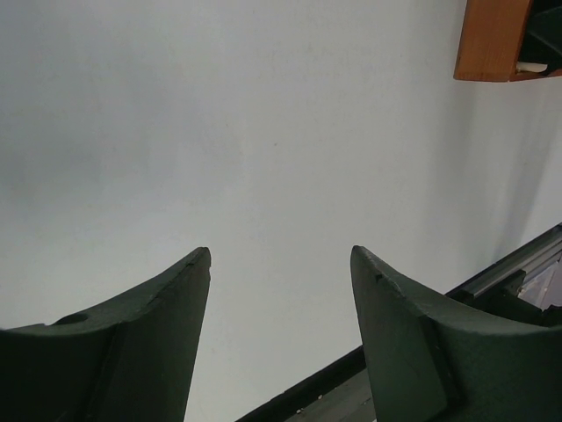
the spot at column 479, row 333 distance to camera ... 0.05m
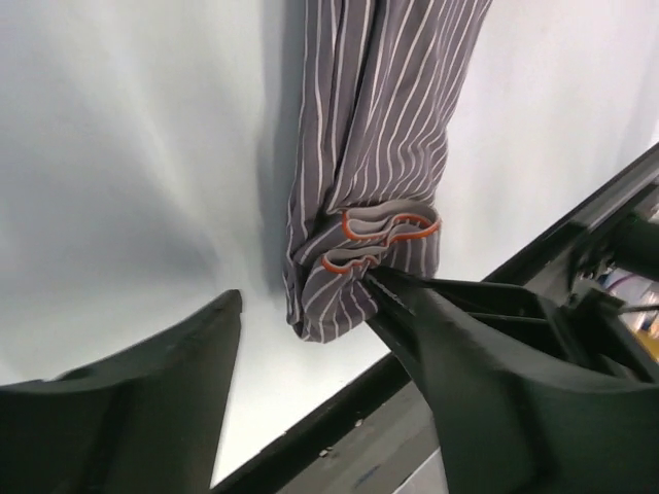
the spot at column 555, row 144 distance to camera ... 0.29m
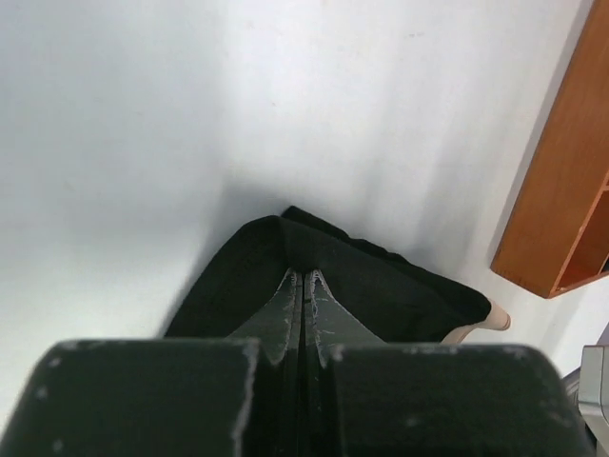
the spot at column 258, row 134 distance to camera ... 0.15m
